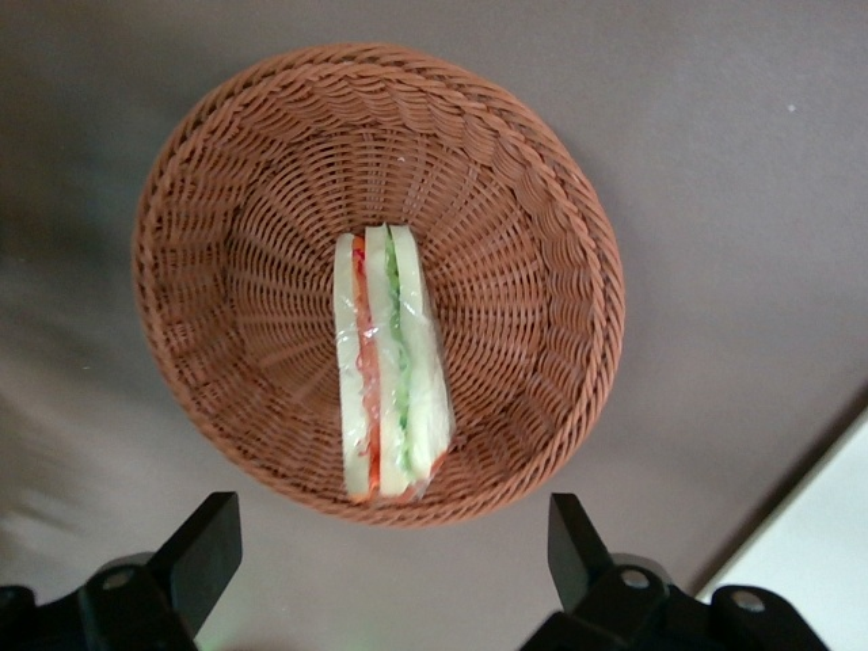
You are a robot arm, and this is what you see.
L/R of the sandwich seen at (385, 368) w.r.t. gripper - Left
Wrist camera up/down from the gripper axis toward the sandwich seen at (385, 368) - Up
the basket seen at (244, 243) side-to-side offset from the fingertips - 4.5 in left
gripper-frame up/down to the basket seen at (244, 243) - 3.1 in up
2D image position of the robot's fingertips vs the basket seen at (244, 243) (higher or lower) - Lower
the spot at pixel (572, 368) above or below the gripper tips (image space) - Above
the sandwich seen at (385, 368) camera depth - 10.7 in
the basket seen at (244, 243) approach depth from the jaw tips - 7.8 in
